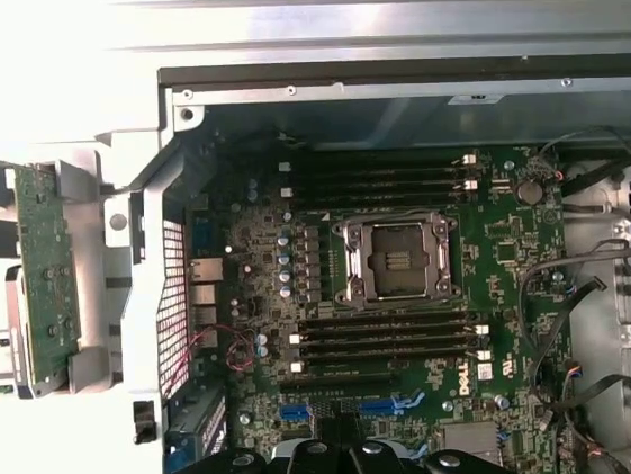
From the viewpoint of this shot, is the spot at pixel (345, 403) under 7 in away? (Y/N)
N.

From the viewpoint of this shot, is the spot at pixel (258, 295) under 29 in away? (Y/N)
Y.

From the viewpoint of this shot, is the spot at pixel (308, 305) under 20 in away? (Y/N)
Y.

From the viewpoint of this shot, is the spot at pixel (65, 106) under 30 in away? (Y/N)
Y.

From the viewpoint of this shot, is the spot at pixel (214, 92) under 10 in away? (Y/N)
Y.

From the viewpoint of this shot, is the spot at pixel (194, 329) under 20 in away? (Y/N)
Y.

